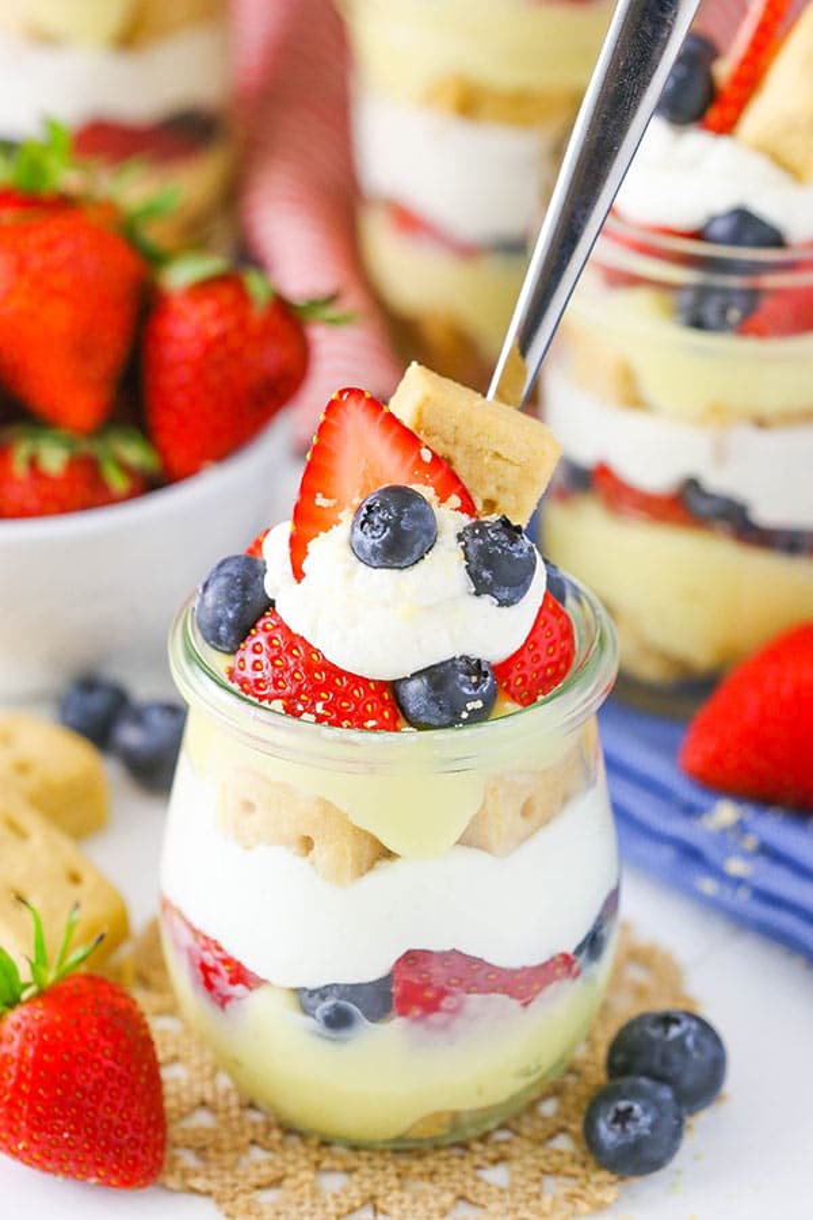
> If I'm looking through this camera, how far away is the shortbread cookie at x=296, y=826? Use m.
Looks like 0.392 m.
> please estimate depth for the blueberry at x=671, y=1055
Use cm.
42.6 cm.
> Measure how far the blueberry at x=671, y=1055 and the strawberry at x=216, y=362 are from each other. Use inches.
Roughly 7.0 in.
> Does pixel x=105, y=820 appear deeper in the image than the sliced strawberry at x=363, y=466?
yep
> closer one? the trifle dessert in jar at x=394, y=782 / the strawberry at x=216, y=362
The trifle dessert in jar.
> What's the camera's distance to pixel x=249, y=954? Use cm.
Roughly 40.3 cm.
